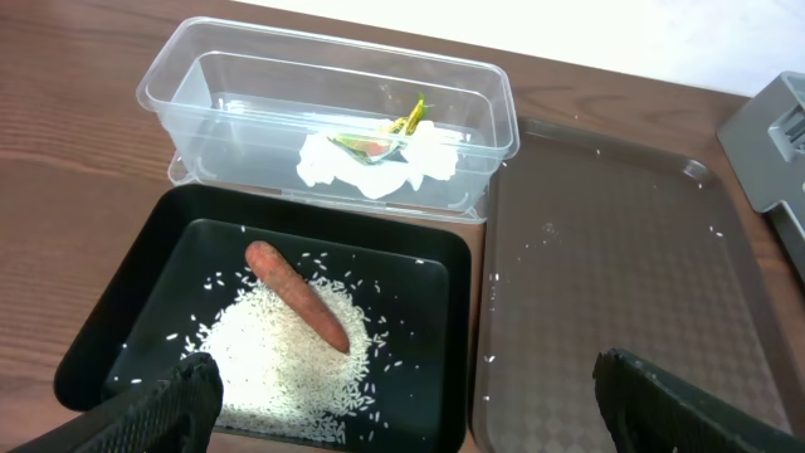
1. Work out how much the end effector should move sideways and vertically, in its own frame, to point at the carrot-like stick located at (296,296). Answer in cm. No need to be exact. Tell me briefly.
Shift 9 cm to the left and 12 cm down.
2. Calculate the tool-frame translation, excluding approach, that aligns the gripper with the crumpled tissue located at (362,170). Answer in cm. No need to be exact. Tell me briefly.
Move 4 cm to the left and 5 cm down.
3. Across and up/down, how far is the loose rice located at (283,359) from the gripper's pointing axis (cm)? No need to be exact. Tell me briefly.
Go 10 cm to the left and 16 cm down.
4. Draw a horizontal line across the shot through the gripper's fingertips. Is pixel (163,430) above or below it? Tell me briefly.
In the shot, pixel (163,430) is below the gripper's fingertips.
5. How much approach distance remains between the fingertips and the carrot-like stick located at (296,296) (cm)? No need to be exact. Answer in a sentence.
The remaining forward travel before the fingers are even with the carrot-like stick located at (296,296) is 20 cm.
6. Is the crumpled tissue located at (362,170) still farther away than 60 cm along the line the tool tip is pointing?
No
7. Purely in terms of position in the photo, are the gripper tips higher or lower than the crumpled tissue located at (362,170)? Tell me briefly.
In the photo, the gripper tips appear lower than the crumpled tissue located at (362,170).
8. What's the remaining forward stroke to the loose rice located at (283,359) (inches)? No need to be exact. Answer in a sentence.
Only counting the approach direction, the loose rice located at (283,359) is forward of the fingertip plane by 7 in.
